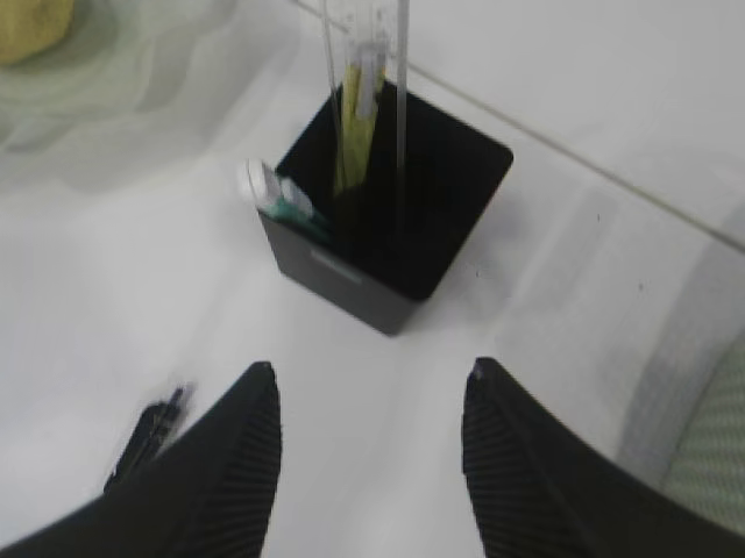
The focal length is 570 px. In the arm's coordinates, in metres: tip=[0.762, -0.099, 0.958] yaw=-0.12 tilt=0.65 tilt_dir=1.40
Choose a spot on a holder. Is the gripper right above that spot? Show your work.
Holder: at (339, 280)
Spot straight below the gripper: (351, 383)
Offset right in the image ≈ -0.007 m
Offset up in the image ≈ 0.040 m
Image right, in the arm's axes = (cos(yaw), sin(yaw)) = (cos(-0.12), sin(-0.12)) = (0.993, -0.120)
Image up, in the arm's axes = (-sin(yaw), cos(yaw)) = (0.120, 0.993)
Move = offset right × image right + offset up × image up = -0.007 × (0.993, -0.120) + 0.040 × (0.120, 0.993) = (-0.002, 0.041) m
New position = tip + move = (0.762, -0.099) + (-0.002, 0.041) = (0.760, -0.058) m
Length of the move = √((-0.002)² + 0.041²) = 0.041 m
Lined up (within 0.02 m)? 0.041 ≥ 0.02, so no
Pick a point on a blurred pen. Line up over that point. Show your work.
Blurred pen: at (146, 436)
Spot straight below the gripper: (351, 383)
Offset right in the image ≈ -0.096 m
Offset up in the image ≈ -0.023 m
Image right, in the arm's axes = (cos(yaw), sin(yaw)) = (cos(-0.12), sin(-0.12)) = (0.993, -0.120)
Image up, in the arm's axes = (-sin(yaw), cos(yaw)) = (0.120, 0.993)
Move = offset right × image right + offset up × image up = -0.096 × (0.993, -0.120) + (-0.023) × (0.120, 0.993) = (-0.098, -0.011) m
New position = tip + move = (0.762, -0.099) + (-0.098, -0.011) = (0.664, -0.110) m
Length of the move = √((-0.098)² + (-0.011)²) = 0.099 m
Lined up before the move (within 0.02 m)? 0.099 ≥ 0.02, so no
